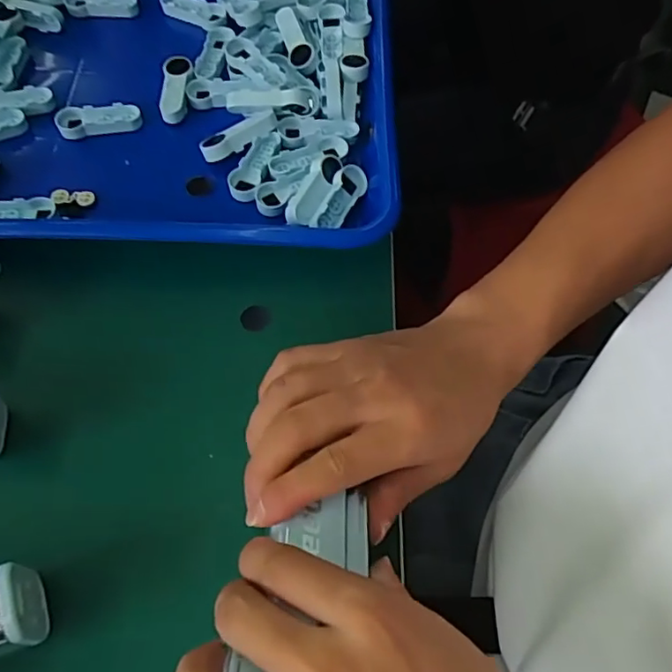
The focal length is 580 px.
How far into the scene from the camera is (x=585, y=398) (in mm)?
268

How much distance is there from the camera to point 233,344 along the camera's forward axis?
31.0cm

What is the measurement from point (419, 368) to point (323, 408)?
0.156 ft

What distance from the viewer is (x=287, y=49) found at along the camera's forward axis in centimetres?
39.0

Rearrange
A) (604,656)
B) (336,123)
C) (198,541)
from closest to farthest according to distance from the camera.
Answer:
(604,656)
(198,541)
(336,123)

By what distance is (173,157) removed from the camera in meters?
0.358

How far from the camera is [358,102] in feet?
1.205

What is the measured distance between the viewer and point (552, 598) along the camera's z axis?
25.3 centimetres

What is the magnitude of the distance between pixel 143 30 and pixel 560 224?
320mm

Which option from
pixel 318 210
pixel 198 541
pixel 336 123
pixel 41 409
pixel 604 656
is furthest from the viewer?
pixel 336 123

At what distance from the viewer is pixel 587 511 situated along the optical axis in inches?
10.02

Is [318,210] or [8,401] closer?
[8,401]

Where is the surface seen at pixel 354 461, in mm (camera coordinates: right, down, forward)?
(7, 49, 230)

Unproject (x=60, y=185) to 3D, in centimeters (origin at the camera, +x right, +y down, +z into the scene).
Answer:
(-16.4, -8.9, 34.8)

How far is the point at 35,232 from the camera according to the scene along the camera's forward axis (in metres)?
0.301

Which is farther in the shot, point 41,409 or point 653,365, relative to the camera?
point 41,409

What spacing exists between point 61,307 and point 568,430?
267 mm

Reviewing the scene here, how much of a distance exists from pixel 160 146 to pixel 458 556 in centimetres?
30.0

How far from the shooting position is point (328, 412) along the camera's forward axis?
0.787ft

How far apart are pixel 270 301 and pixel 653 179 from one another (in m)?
0.213

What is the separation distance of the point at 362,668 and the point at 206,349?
0.592 ft

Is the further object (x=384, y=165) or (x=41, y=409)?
(x=384, y=165)

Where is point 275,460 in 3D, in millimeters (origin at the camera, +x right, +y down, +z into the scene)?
(-24, 50, 236)
